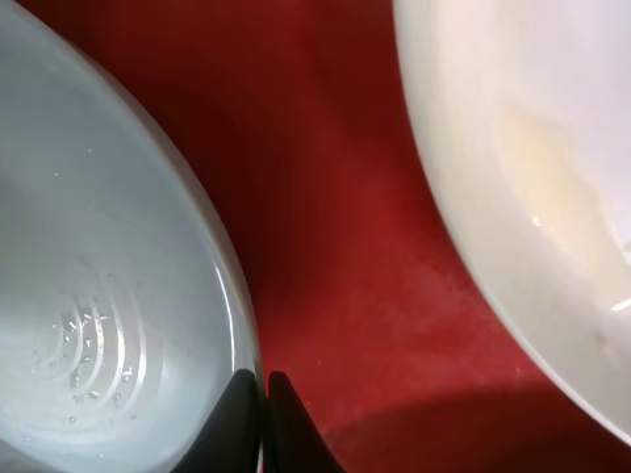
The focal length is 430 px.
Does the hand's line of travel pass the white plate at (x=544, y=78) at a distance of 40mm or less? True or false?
false
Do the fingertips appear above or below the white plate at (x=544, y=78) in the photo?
below
